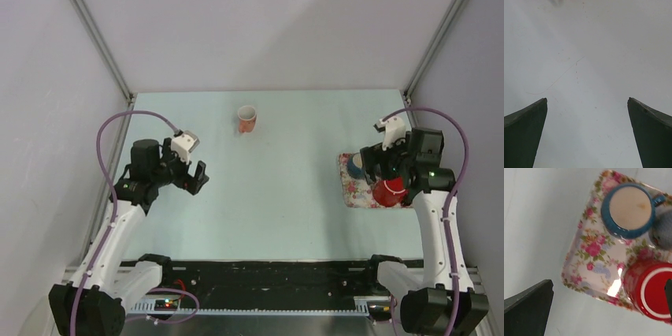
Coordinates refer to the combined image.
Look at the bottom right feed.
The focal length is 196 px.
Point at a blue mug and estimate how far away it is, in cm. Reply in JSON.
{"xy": [628, 209], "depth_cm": 28.3}
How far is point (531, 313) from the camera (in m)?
0.108
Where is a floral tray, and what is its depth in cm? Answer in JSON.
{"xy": [592, 247], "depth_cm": 34.2}
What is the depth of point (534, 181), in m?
0.332
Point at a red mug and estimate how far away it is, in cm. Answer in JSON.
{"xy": [656, 289], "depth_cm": 26.5}
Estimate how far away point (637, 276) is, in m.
0.280
